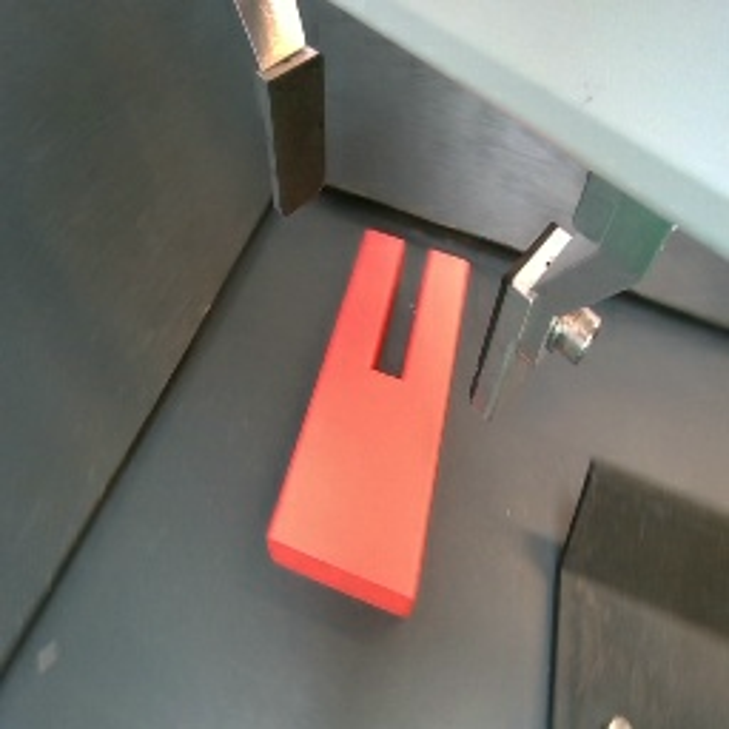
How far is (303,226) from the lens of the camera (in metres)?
0.302

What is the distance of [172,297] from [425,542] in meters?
0.162

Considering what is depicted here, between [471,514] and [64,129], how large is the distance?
0.237 metres

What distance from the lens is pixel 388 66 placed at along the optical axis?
0.293 m

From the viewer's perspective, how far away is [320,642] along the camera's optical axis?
0.618ft

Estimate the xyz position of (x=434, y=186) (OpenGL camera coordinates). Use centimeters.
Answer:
(5.2, 9.0, -29.4)

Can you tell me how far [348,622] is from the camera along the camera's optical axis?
192 mm

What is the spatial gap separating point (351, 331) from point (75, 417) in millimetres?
132

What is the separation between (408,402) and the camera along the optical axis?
216 mm

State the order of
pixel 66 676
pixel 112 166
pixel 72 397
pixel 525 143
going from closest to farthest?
1. pixel 66 676
2. pixel 72 397
3. pixel 112 166
4. pixel 525 143

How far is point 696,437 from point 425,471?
0.163 meters

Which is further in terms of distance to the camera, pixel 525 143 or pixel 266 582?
pixel 525 143

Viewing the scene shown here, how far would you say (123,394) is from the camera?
215 mm

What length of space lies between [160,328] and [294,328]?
7.3 centimetres

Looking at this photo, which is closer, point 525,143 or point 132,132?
point 132,132

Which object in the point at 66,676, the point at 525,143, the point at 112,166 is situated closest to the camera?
the point at 66,676

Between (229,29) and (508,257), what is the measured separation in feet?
0.700

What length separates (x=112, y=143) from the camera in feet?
0.729

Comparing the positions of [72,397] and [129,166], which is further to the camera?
[129,166]

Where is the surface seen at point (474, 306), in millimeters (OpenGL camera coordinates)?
(74, 29, -278)

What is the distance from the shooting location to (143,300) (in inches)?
8.93

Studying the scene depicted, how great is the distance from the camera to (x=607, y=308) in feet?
0.928

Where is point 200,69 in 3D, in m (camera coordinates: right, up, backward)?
(-0.094, 0.135, -0.267)
